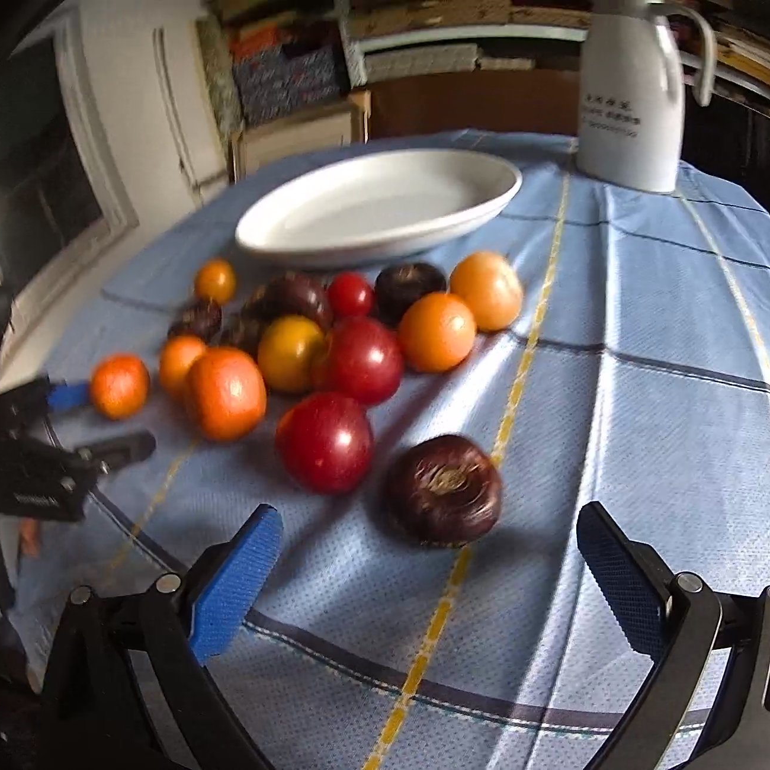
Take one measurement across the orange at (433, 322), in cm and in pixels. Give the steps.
Actual span ≈ 3.5 cm
Edges: (425, 296), (449, 368)
Apparent span = √((449 - 425)² + (368 - 296)²) = 76 px
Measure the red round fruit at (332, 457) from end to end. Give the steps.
Actual span ≈ 3.7 cm
Edges: (307, 397), (346, 491)
Apparent span = √((346 - 307)² + (491 - 397)²) = 102 px
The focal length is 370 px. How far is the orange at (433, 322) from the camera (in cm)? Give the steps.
Distance from the camera = focal length × actual span / apparent span = 370 × 3.5 / 76 = 17.0 cm
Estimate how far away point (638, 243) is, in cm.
24.3
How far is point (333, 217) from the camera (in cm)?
31.5
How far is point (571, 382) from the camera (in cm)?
16.3
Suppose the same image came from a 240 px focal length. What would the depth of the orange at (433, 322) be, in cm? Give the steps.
Distance from the camera = focal length × actual span / apparent span = 240 × 3.5 / 76 = 11.1 cm
